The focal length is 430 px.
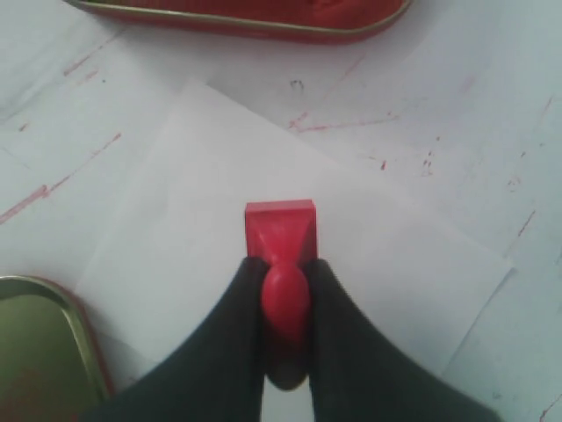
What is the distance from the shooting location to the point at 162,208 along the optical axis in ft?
0.547

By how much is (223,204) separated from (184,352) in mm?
93

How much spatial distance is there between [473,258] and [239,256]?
9.0 centimetres

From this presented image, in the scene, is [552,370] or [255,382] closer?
[255,382]

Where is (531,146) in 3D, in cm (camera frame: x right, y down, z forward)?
(9.5, -1.6, 16.5)

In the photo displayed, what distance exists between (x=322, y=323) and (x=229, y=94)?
4.16 inches

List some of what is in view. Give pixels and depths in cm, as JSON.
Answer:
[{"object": "gold lid", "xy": [35, 352], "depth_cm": 16.5}, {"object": "red stamp", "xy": [279, 229], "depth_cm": 11.1}, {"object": "open red ink tin", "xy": [246, 17], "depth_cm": 16.0}, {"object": "white paper", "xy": [193, 221], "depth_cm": 16.7}]

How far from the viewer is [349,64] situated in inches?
6.45

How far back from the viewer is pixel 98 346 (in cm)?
16.9

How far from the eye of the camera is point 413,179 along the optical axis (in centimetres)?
16.5

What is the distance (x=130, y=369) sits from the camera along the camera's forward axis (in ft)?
0.556

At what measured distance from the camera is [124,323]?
0.554 ft

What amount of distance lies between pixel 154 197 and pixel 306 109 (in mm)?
68

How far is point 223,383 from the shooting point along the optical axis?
0.066 meters

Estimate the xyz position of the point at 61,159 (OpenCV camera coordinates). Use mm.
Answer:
(-83, -12, 167)

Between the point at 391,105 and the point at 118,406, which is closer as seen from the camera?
the point at 118,406

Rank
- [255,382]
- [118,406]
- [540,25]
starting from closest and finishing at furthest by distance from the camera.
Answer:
[118,406], [255,382], [540,25]

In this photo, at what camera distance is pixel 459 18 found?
0.163 metres
